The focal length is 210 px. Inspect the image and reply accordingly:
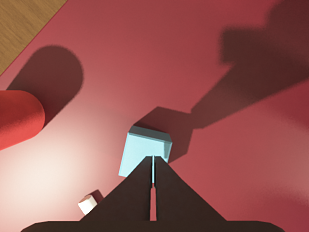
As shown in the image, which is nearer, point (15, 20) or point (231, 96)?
point (231, 96)

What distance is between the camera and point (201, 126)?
20.5 centimetres

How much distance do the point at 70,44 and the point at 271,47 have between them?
18.6cm

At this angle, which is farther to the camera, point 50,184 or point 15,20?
point 15,20

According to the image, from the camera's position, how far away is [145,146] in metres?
0.169

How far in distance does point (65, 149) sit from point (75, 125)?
2.6cm

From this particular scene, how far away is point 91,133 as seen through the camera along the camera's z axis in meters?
0.204

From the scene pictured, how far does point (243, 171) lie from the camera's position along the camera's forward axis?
0.691 ft

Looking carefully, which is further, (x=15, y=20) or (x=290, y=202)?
(x=15, y=20)

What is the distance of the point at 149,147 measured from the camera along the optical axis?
0.169m

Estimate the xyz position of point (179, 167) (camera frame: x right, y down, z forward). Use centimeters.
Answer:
(2.5, 5.1, 20.9)

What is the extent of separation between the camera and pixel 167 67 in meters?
0.197

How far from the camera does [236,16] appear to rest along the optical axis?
19.3cm

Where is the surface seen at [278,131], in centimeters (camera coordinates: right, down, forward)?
(12.2, 1.5, 20.6)

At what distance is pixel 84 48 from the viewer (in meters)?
0.194

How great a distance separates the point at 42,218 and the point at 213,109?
20.5 cm

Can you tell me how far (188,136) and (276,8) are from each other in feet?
0.466
